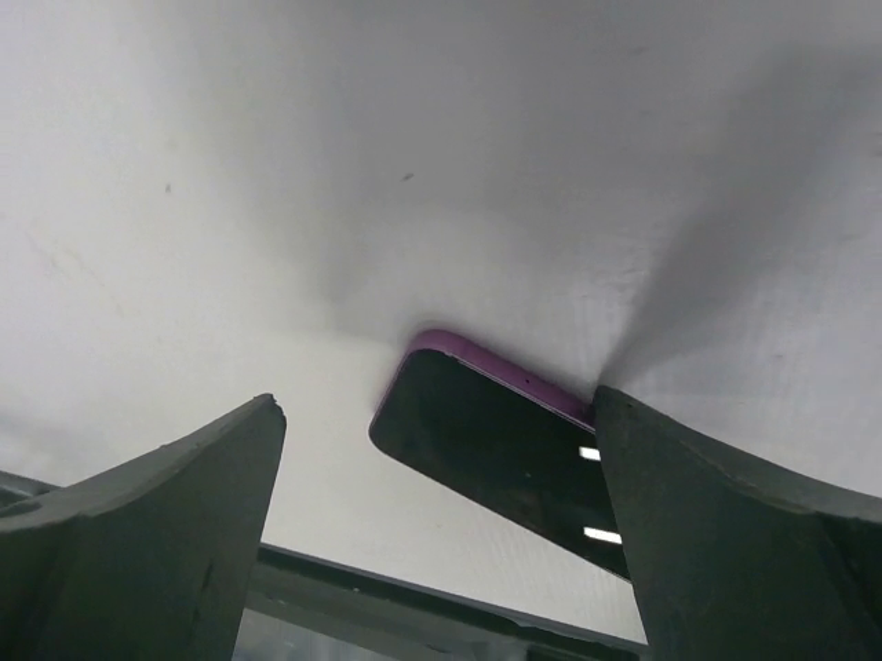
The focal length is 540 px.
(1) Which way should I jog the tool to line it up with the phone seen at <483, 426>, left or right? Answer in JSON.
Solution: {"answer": "right"}
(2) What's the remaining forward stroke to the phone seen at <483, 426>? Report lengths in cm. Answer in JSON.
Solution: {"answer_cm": 0.7}
